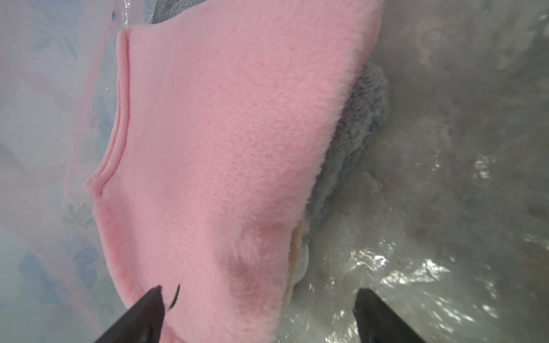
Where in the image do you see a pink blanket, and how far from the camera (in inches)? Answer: column 236, row 128, 4.6in
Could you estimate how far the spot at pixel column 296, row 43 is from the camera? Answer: 3.9in
